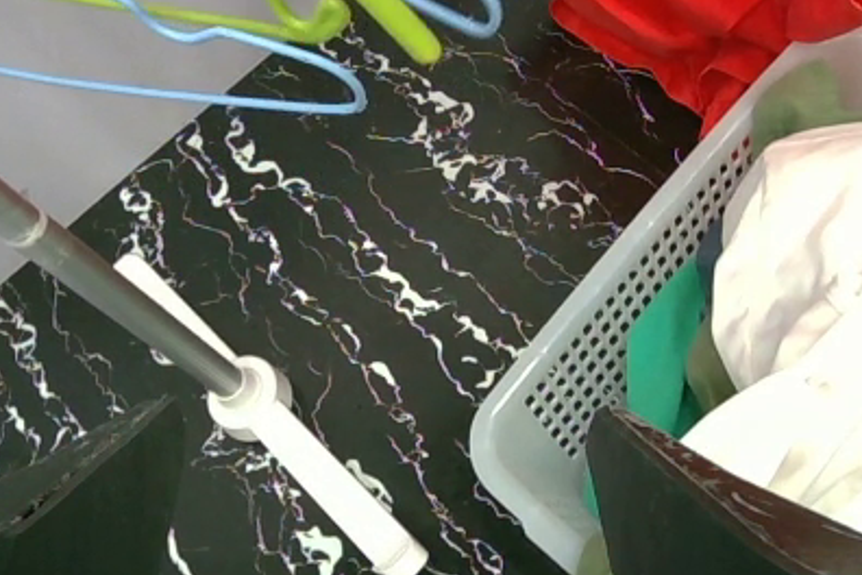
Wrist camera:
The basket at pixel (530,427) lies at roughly 18.9 inches from the camera.
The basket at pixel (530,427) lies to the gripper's right.
